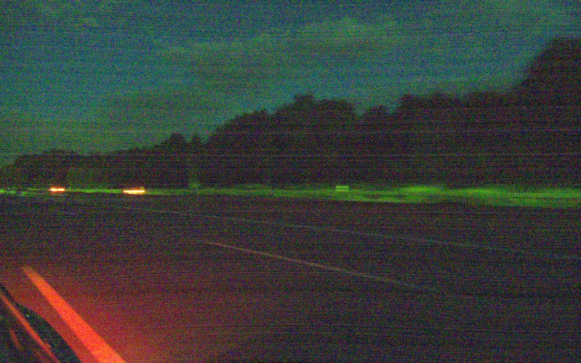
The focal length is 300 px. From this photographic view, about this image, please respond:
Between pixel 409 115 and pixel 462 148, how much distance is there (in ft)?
65.5

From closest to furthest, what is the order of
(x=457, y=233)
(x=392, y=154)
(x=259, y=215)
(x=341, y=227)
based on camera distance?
1. (x=457, y=233)
2. (x=341, y=227)
3. (x=259, y=215)
4. (x=392, y=154)

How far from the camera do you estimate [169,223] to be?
11.8 metres

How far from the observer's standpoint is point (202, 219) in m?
12.9

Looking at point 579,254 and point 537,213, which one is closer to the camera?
point 579,254

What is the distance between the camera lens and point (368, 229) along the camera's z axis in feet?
31.1

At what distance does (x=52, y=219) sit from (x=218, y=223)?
8854 millimetres

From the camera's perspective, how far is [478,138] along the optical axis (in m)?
43.1

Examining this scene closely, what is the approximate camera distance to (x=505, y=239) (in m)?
7.44

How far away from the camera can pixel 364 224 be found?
10.1 m

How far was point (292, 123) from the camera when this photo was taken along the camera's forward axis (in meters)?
62.8

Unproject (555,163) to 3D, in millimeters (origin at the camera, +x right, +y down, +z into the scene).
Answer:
(30769, -1911, 34434)

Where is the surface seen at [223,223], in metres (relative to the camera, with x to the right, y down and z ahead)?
(-2.40, 1.59, 11.55)

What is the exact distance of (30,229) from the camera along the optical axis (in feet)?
35.9

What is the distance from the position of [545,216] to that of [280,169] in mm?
63659

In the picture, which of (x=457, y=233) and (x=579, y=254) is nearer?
(x=579, y=254)

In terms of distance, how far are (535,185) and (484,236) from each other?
24.1 meters

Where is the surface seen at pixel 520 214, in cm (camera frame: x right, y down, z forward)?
(581, 83, 747)

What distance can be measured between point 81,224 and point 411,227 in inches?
487

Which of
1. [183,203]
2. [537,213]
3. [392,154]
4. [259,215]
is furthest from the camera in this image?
[392,154]

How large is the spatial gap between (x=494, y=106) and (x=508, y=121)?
3.38 meters

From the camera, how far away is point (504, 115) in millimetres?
39717
